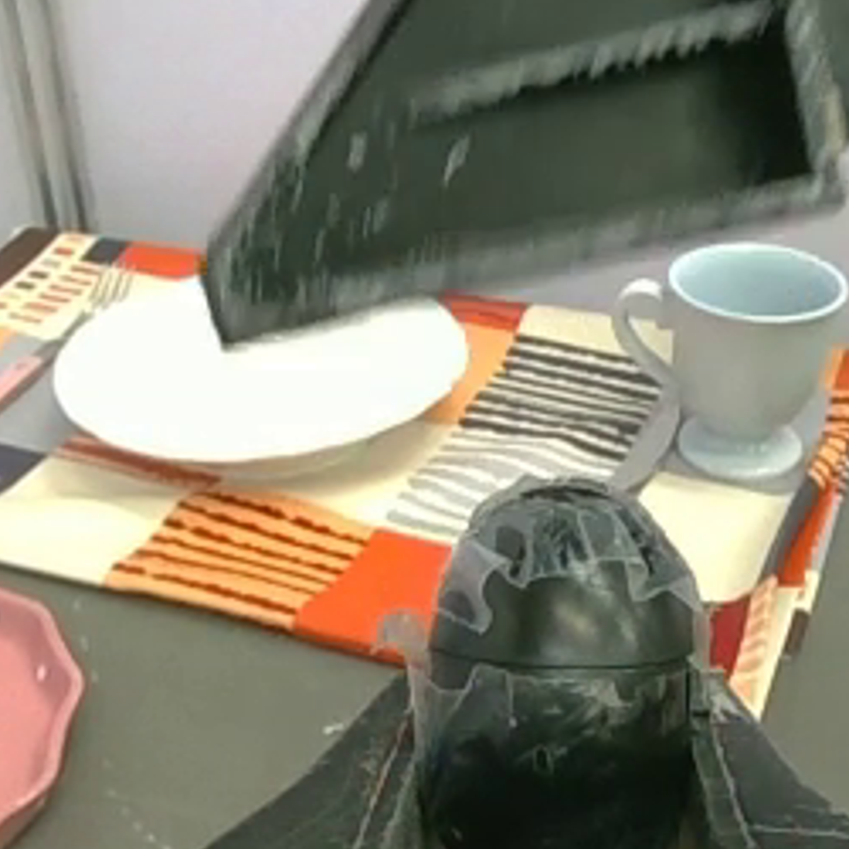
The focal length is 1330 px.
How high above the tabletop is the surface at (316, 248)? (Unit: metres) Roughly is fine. 0.30 metres
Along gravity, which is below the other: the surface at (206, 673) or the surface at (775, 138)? the surface at (206, 673)
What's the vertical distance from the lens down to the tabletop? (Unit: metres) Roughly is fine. 0.37 metres
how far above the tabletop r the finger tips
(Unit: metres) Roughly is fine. 0.27 metres
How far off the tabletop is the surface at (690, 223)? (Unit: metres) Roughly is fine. 0.31 metres
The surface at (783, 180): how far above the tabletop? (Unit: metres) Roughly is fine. 0.31 metres
